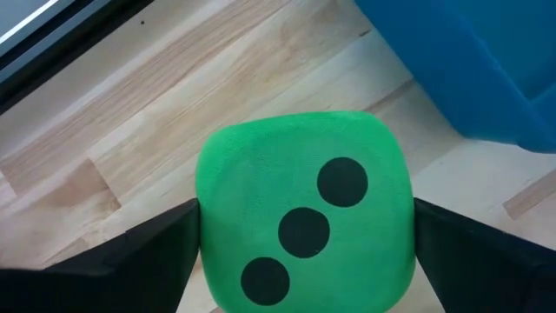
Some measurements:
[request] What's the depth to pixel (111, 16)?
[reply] 175 mm
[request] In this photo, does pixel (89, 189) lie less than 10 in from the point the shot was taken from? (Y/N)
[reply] Y
